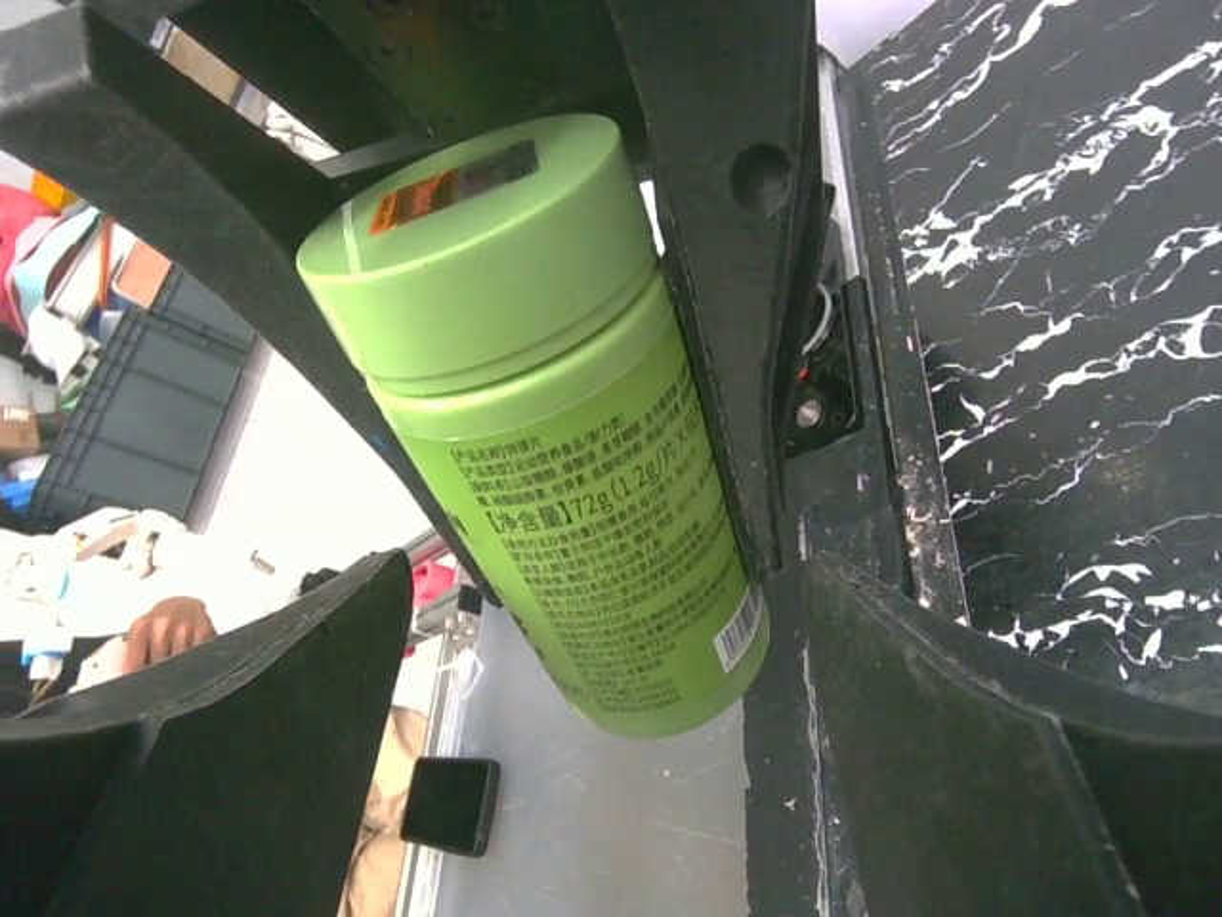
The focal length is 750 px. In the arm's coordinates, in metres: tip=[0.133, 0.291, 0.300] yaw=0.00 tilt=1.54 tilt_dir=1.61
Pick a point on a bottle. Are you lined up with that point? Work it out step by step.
Bottle: pixel (575, 478)
Where the gripper would land if it went straight down: (1155, 797)
Error right in the picture ≈ 0.031 m (measured parallel to the ground, though from here the point appears left of the landing spot)
Error up in the picture ≈ -0.011 m (measured parallel to the ground, though from here the point appears above the landing spot)
Picture right, in the arm's axes = (cos(yaw), sin(yaw)) = (cos(0.00), sin(0.00)) = (1.000, 0.000)
Picture up, in the arm's axes = (-sin(yaw), cos(yaw)) = (0.000, 1.000)
Move = error right · picture right + error up · picture up = 0.031 · (1.000, 0.000) + (-0.011) · (0.000, 1.000) = (0.031, -0.011) m
Target = tip + move = (0.133, 0.291) + (0.031, -0.011) = (0.164, 0.280) m
Distance to move = √(0.031² + (-0.011)²) = 0.033 m
Lined up (within 0.02 m)? 0.033 ≥ 0.02, so no
